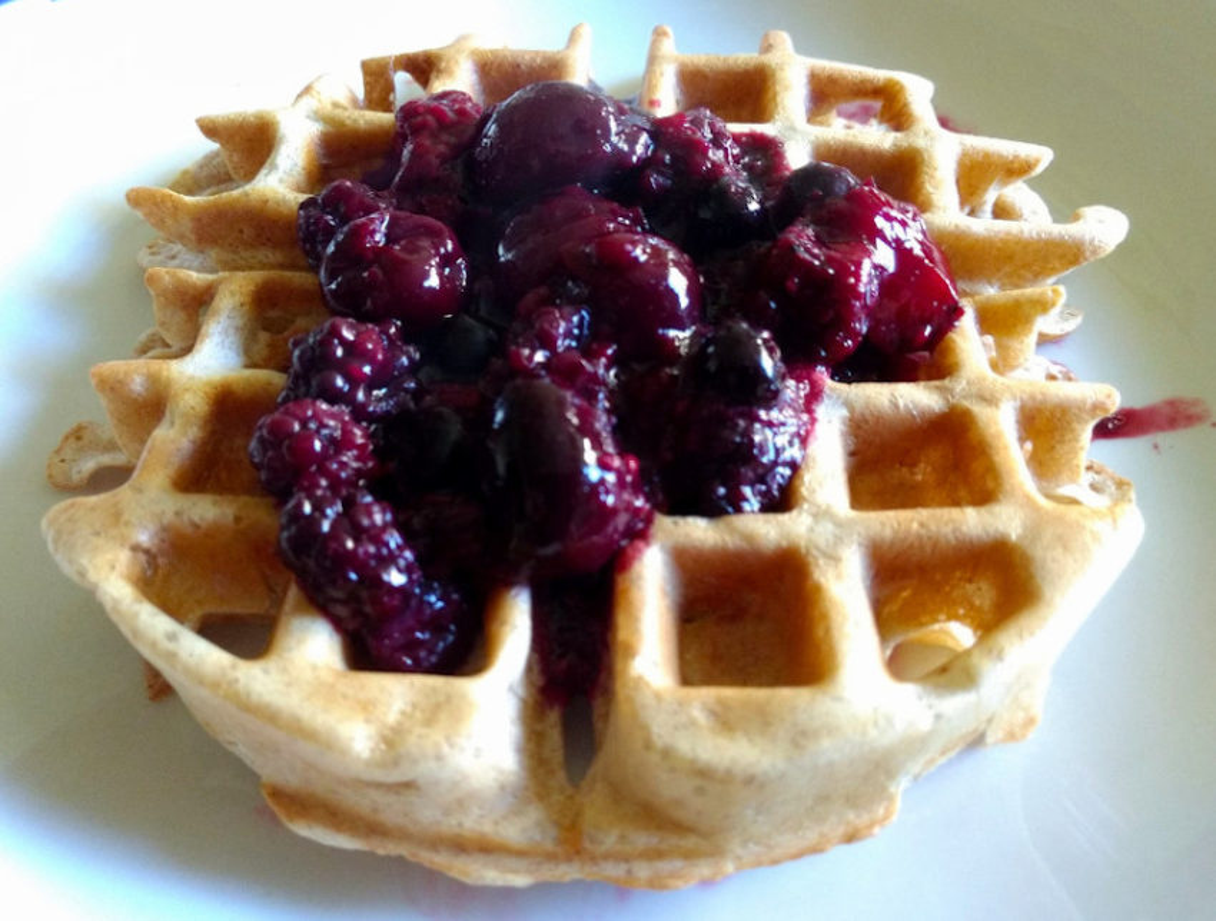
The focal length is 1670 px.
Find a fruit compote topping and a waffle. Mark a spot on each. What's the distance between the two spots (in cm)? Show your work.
Fruit compote topping: at (565, 358), depth ~ 22.5 cm
Waffle: at (705, 611), depth ~ 23.6 cm
Difference in the image plane ~ 4.0 cm
Depth difference = 23.6 - 22.5 = 1.1 cm
Distance = sqrt(difference in the image plane**2 + depth difference**2) = sqrt(4.0**2 + 1.1**2) = 4.1 cm
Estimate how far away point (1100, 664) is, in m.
0.258
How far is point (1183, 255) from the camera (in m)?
0.319
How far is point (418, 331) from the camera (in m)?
0.244
